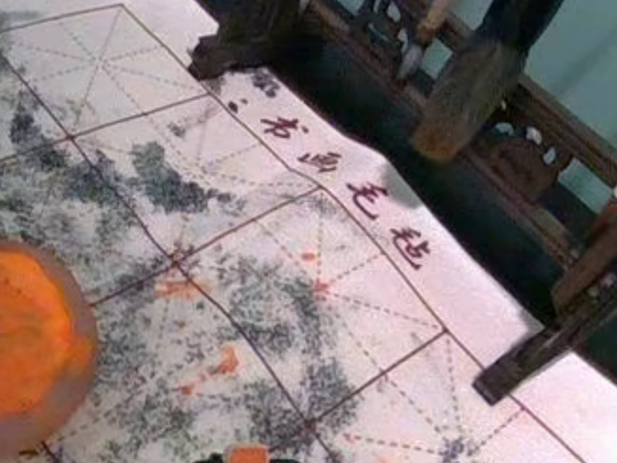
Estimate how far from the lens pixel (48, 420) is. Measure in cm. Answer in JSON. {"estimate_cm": 27.0}
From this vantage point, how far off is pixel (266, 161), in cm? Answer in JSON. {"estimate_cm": 42.2}
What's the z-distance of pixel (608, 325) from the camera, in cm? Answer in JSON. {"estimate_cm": 41.5}
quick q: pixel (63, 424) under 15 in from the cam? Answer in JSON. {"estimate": true}
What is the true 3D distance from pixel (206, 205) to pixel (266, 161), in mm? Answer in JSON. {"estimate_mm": 52}
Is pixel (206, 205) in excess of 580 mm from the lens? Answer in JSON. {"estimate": false}
